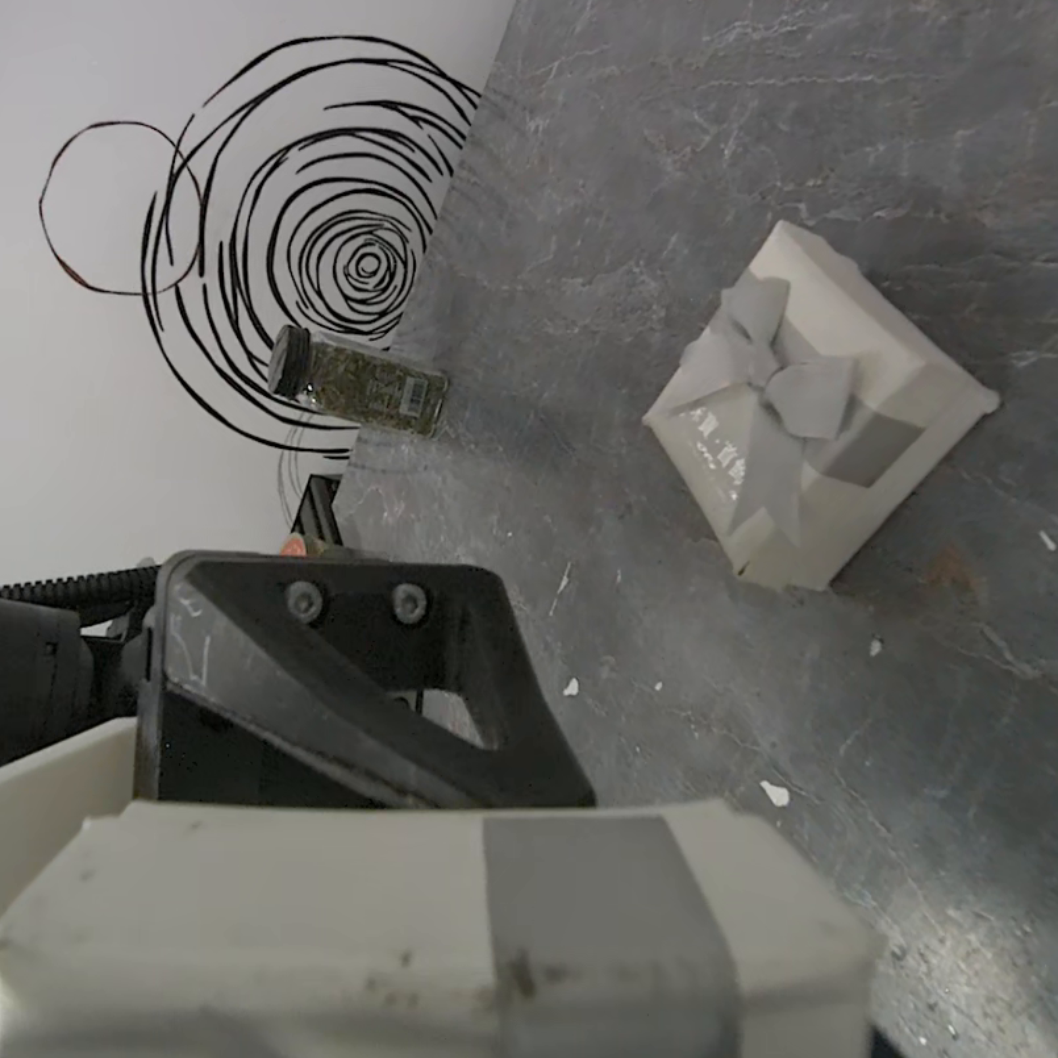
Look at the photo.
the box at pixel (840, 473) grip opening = 7.2 cm
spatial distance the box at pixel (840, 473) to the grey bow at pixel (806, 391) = 2.2 cm
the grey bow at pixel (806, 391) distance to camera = 23.7 cm
